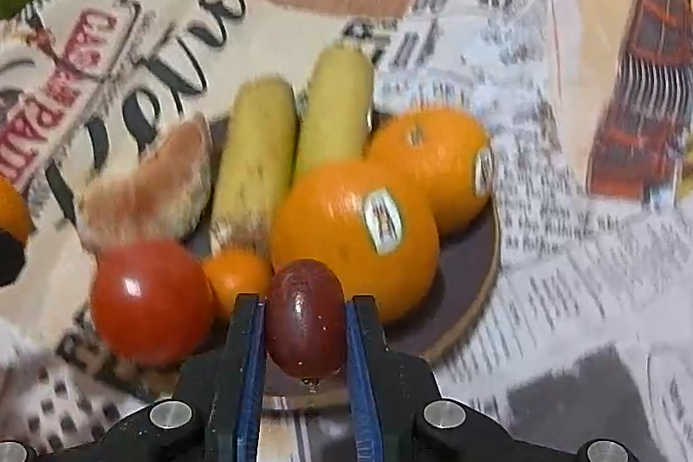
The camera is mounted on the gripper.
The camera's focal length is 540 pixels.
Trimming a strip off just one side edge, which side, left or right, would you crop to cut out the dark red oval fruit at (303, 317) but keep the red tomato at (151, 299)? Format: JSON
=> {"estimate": "right"}
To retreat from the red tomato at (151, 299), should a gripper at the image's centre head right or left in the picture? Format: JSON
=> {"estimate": "right"}
